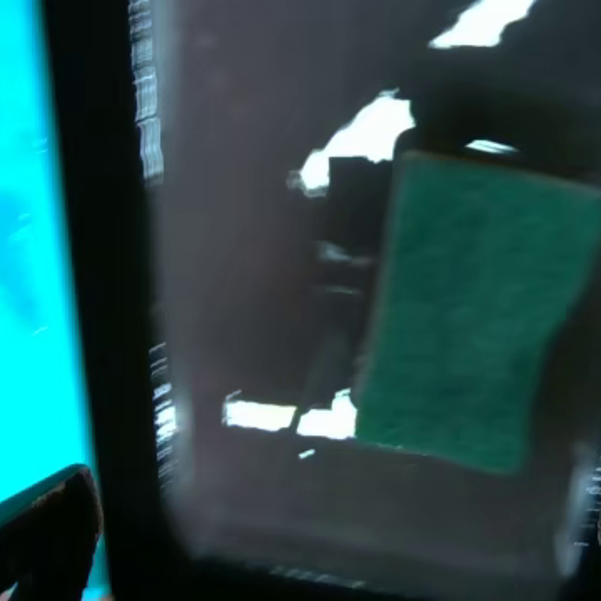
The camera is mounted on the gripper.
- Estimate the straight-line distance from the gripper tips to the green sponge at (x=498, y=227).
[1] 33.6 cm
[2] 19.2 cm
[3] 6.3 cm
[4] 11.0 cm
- 4
